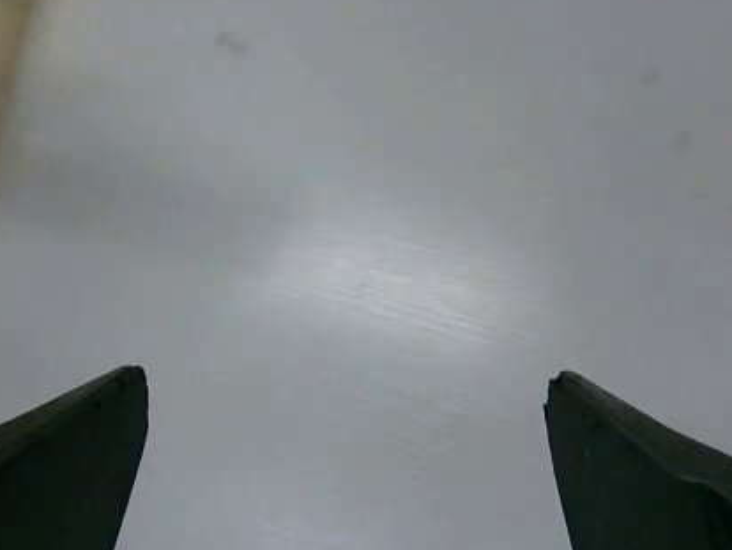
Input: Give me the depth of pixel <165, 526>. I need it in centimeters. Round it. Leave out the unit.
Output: 44
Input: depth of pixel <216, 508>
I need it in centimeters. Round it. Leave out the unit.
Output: 43
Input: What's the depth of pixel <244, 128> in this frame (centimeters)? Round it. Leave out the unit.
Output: 45
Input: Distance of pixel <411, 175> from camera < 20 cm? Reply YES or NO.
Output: NO
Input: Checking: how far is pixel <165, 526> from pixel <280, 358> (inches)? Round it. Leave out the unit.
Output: 5
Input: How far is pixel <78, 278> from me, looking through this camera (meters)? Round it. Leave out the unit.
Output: 0.49
